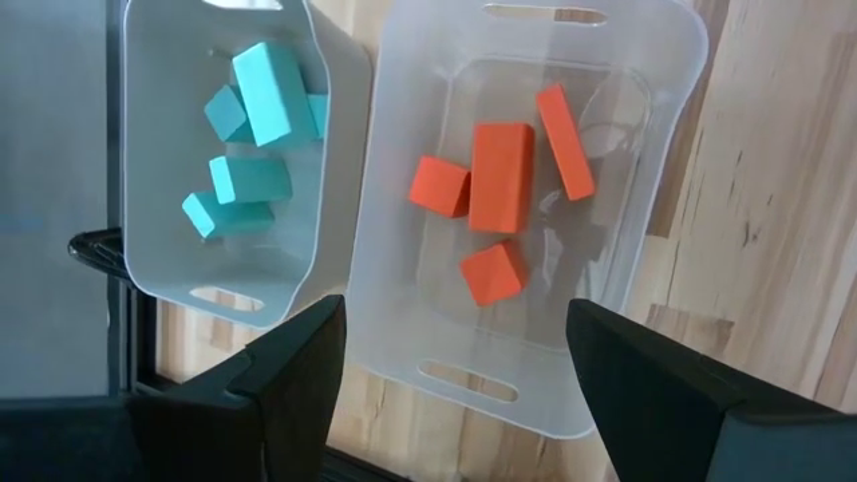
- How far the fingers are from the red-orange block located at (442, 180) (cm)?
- About 15.9 cm straight-line.
